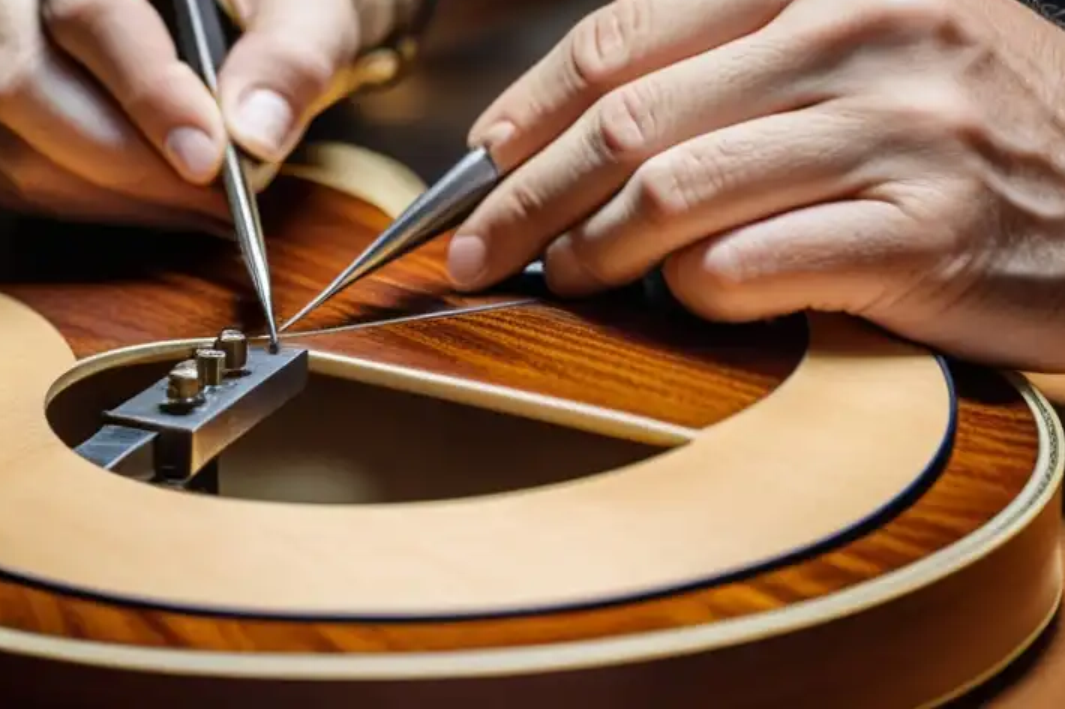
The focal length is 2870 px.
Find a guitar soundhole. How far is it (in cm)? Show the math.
Pixel: (371, 445)
Endpoints: (48, 417), (662, 450)
Span in pixels = sqrt((662 - 48)**2 + (450 - 417)**2) = 615 px
Physical span ~ 11.1 cm
Depth = focal length * physical span / span in pixels = 2870 * 11.1 / 615 = 51.8 cm
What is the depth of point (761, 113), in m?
0.503
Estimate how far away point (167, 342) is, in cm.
52.0
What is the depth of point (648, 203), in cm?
50.4
